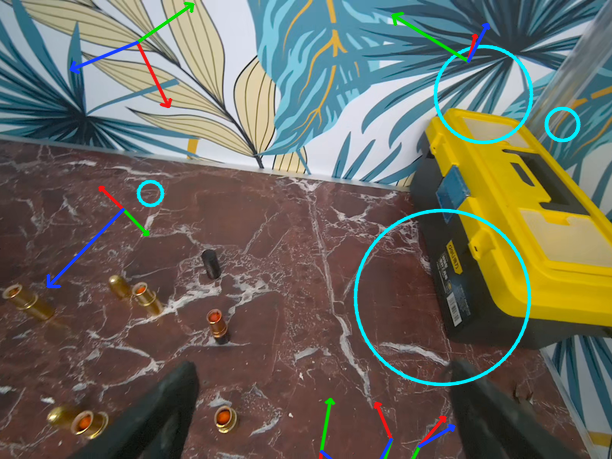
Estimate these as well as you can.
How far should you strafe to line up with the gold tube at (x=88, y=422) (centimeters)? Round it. left: 22
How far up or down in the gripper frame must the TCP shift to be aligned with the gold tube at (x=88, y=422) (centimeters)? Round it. down: 17
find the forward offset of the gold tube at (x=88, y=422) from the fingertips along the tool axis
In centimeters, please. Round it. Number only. 7
